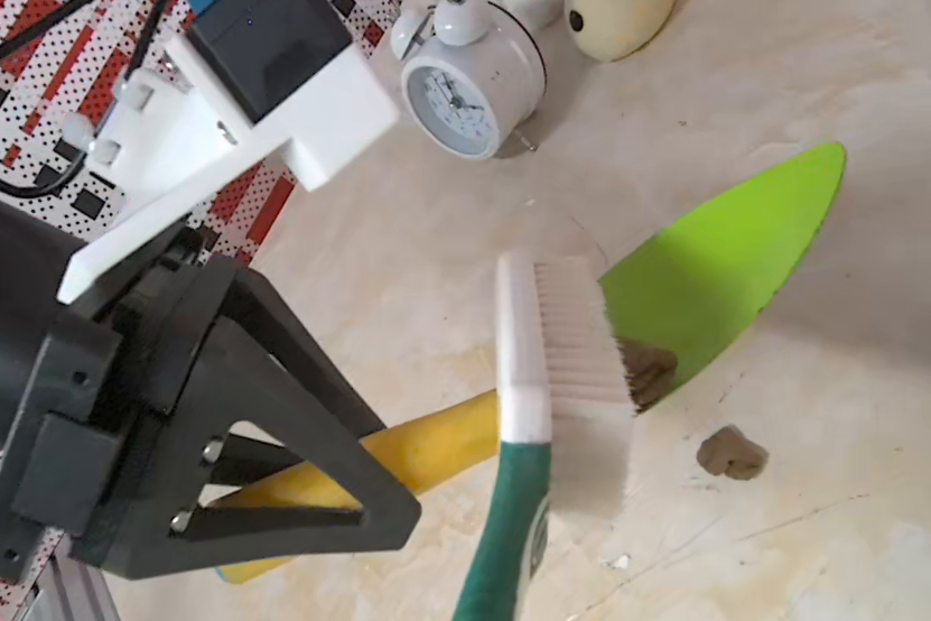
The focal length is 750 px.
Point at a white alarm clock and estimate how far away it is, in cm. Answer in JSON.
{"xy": [474, 66], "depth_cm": 43.5}
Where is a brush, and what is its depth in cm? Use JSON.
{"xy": [564, 379], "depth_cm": 16.2}
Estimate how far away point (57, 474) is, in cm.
16.6
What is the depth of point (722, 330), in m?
0.200
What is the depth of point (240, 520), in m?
0.208
